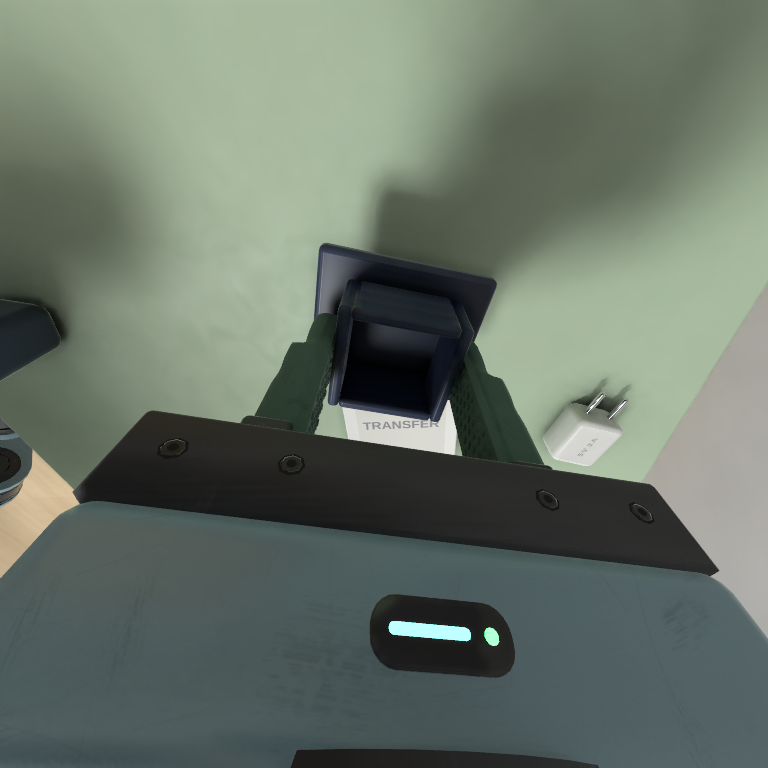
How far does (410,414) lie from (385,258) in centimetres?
6.9

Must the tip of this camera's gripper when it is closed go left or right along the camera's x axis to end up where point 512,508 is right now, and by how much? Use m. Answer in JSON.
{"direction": "right", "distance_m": 0.019}

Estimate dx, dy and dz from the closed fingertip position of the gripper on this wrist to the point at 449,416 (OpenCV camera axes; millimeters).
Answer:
(46, 44, 99)

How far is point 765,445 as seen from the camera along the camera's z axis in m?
0.680

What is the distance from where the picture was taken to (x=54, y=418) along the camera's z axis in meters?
0.266

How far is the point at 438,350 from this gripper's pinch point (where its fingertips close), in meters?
0.021

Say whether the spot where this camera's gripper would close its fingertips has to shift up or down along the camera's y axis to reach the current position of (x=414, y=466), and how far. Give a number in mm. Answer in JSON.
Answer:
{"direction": "down", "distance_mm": 35}

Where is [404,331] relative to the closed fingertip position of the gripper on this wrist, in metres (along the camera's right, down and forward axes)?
(0.005, -0.007, 0.004)

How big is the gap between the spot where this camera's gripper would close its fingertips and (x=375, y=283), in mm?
29

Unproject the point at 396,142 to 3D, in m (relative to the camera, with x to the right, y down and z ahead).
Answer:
(0.006, -0.116, 0.155)

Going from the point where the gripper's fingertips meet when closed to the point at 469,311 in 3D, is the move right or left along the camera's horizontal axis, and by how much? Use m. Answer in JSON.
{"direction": "right", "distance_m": 0.035}

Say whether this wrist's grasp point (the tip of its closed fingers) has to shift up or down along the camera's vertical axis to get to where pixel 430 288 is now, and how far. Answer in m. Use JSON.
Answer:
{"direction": "up", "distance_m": 0.024}

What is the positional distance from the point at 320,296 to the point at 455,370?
69mm

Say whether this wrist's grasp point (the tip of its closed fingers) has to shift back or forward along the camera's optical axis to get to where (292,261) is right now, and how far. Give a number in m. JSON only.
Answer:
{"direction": "forward", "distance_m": 0.037}

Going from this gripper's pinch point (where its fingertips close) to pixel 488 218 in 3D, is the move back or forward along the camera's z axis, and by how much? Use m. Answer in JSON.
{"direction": "forward", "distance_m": 0.021}

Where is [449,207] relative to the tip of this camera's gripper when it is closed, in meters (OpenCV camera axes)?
(0.030, -0.075, 0.019)

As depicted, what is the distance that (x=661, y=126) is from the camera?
149 mm

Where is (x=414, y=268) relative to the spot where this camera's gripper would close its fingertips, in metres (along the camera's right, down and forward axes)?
(0.008, -0.031, -0.013)

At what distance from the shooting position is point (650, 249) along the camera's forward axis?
0.180 meters

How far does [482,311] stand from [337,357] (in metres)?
0.071
